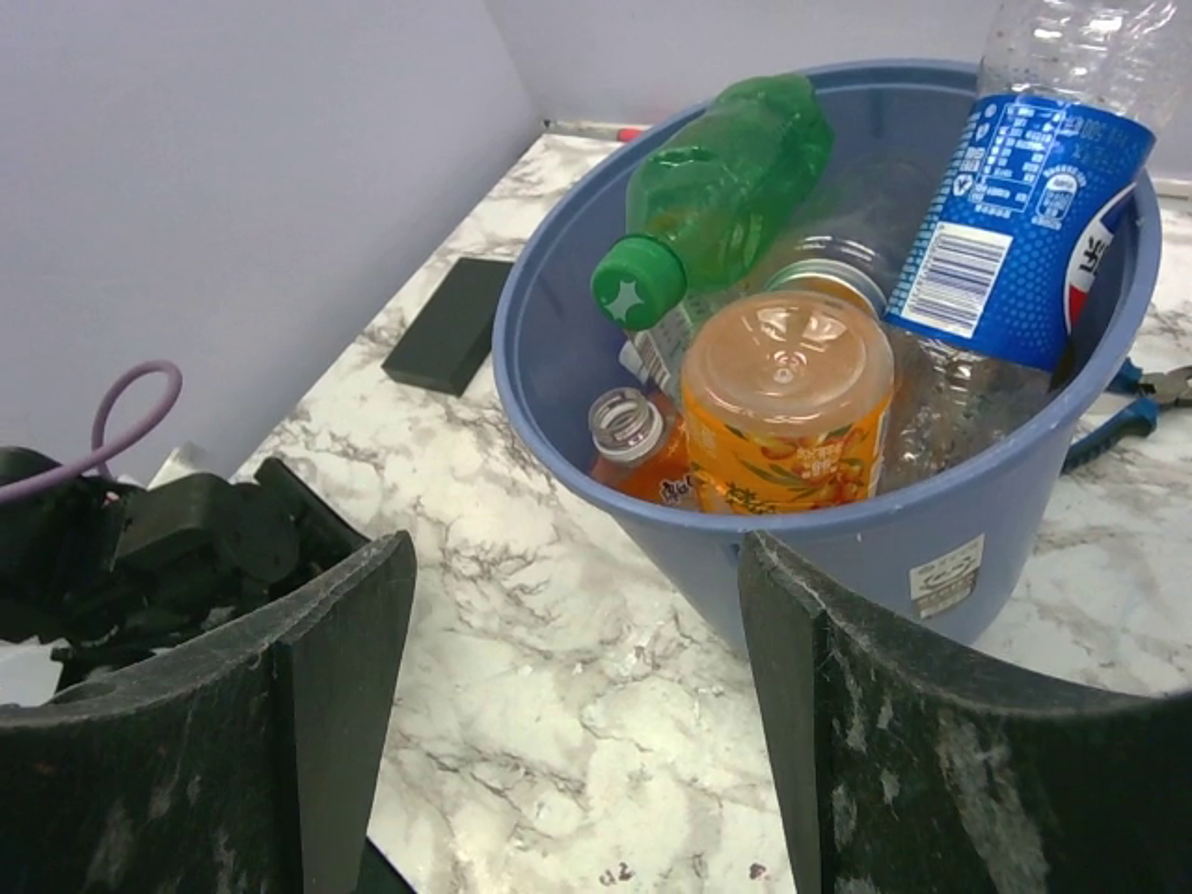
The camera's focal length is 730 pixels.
is the green bottle at (x=710, y=200) over 100 millimeters wide
Answer:
no
When you look at this photo, can you tell me which of the two, the orange bottle at (x=639, y=436) or the bin, is positioned farther away from the camera that took it?
Answer:
the orange bottle
Give me the range from the camera to the green bottle at (x=710, y=200).
Answer:
270 millimeters
